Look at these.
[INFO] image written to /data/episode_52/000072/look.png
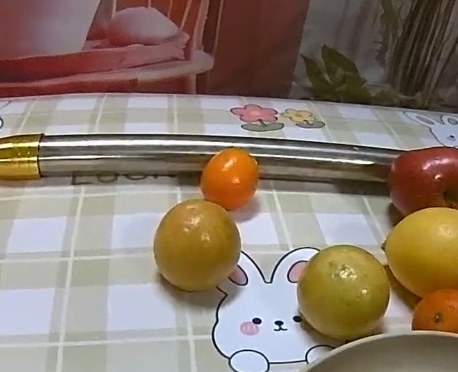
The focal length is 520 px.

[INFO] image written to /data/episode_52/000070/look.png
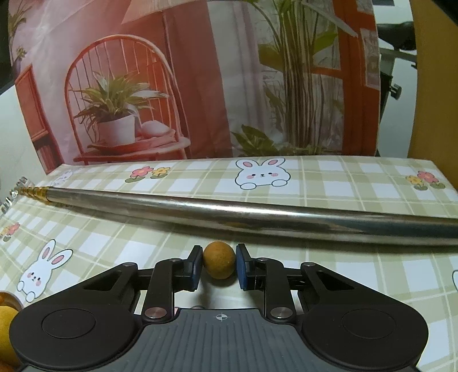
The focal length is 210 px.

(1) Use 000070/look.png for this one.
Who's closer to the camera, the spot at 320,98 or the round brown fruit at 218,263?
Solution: The round brown fruit at 218,263.
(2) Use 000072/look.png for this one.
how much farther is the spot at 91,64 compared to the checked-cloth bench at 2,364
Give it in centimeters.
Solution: 39.5cm.
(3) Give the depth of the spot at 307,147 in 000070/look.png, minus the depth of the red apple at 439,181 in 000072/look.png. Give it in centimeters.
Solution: 19.8cm.
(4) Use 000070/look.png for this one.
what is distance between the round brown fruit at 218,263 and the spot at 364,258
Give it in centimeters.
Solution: 12.1cm.
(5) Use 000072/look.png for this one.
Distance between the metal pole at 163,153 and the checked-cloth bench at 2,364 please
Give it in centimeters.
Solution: 16.9cm.
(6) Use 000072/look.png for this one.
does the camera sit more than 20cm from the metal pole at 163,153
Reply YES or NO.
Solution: YES.
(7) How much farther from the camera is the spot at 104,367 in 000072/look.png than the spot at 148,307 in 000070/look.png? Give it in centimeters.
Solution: 15.9cm.
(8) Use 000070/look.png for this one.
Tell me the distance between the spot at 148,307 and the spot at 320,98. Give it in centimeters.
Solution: 51.1cm.
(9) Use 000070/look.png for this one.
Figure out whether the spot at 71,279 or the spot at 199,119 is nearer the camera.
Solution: The spot at 71,279.
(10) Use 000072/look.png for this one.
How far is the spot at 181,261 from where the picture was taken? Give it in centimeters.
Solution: 24.7cm.
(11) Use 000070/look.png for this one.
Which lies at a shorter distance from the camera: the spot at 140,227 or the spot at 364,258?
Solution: The spot at 364,258.
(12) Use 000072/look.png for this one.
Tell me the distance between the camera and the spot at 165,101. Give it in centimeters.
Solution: 45.4cm.
